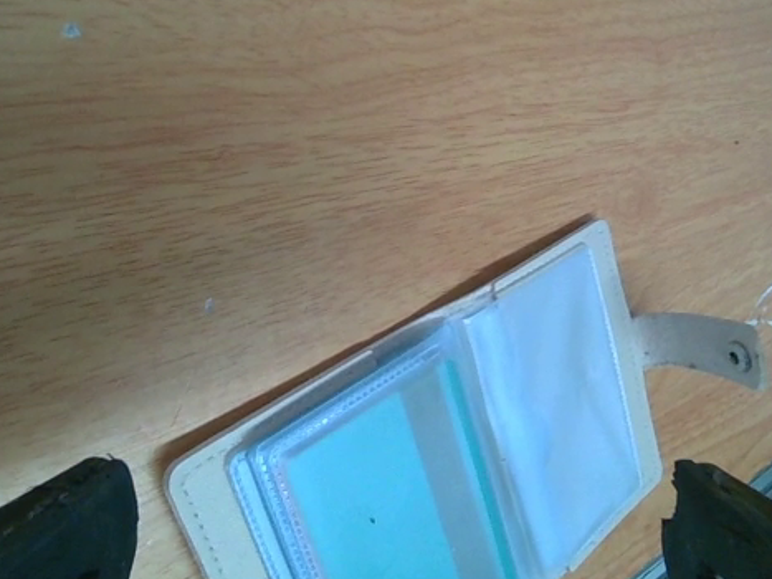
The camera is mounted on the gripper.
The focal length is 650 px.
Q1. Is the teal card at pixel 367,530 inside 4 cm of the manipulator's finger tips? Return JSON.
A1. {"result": false}

